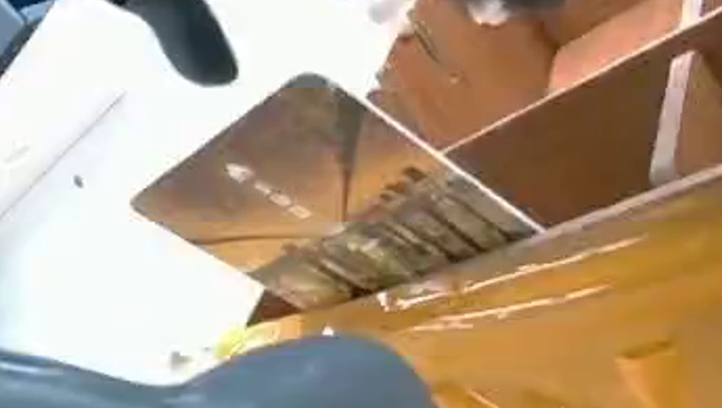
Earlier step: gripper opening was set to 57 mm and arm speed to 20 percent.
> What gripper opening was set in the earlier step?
57 mm
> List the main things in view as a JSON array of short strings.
["glossy printed card", "wooden box with dividers", "white surface", "dark grey gripper parts"]
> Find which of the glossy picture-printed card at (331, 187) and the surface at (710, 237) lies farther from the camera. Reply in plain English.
Between the glossy picture-printed card at (331, 187) and the surface at (710, 237), the greater distance from the camera belongs to the glossy picture-printed card at (331, 187).
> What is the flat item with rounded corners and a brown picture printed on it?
It looks like a glossy printed card or thin panel.
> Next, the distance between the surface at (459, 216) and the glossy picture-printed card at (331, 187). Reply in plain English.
Measured point to point, the surface at (459, 216) and the glossy picture-printed card at (331, 187) are 1.7 cm apart.
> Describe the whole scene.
A glossy panel with a brownish picture leans against a wooden box or tray that has dividers inside. The surface to the left is bright white, and dark grey parts, probably of the gripper, show at the edges. The picture is somewhat blurry and overexposed.
